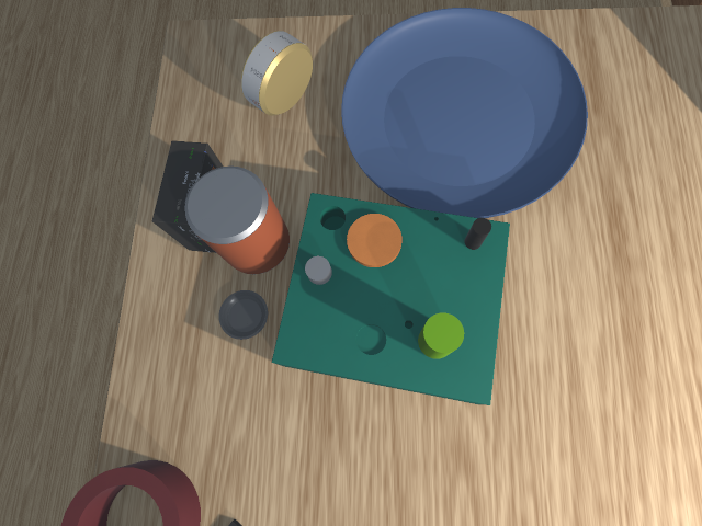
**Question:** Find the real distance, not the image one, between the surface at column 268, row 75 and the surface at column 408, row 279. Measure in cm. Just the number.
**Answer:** 25.5

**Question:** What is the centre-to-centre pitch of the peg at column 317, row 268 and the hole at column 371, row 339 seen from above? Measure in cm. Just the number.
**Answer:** 7.9

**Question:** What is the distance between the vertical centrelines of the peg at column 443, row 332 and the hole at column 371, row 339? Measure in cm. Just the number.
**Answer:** 5.8

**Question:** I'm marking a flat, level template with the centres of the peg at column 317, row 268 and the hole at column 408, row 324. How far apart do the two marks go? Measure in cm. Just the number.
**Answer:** 9.6

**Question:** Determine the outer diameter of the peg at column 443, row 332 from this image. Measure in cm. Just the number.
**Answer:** 3.1

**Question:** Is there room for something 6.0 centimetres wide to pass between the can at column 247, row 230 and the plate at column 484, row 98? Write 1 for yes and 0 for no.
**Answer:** 1

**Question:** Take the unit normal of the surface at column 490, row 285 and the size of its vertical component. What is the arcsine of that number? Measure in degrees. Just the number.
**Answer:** 90

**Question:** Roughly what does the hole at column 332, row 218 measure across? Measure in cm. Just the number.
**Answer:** 2.5

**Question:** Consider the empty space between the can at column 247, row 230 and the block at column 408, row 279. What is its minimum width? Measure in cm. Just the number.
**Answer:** 2.2

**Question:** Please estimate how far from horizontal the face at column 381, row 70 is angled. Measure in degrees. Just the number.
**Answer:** 18

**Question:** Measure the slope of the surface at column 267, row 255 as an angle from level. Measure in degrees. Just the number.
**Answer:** 90

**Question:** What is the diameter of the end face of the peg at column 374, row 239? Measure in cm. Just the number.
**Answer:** 5.2

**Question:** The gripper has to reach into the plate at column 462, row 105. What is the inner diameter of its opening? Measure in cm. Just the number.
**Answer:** 26.3

